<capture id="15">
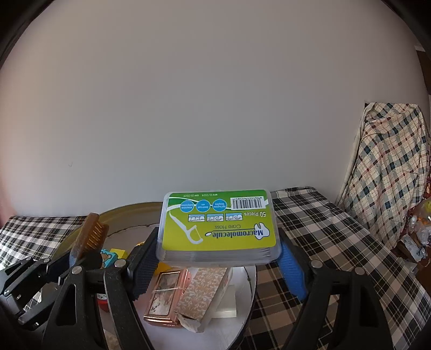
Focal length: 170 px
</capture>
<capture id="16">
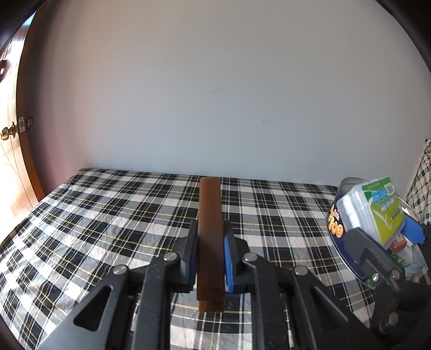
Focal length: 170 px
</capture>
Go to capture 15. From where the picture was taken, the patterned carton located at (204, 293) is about 11.2 cm away.
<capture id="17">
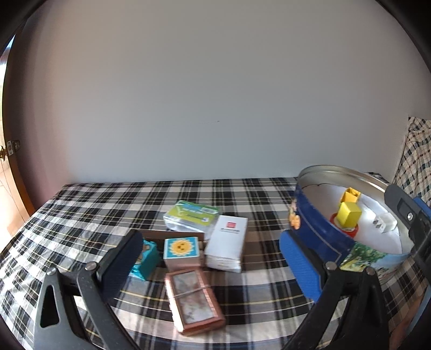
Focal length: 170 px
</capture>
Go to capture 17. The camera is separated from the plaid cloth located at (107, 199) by 32.5 cm.
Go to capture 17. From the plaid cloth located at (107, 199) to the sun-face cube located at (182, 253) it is 26.0 cm.
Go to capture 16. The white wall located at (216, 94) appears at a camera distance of 30.5 cm.
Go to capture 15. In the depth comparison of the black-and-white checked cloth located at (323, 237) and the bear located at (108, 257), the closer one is the bear.
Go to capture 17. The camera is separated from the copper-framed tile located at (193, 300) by 12.8 cm.
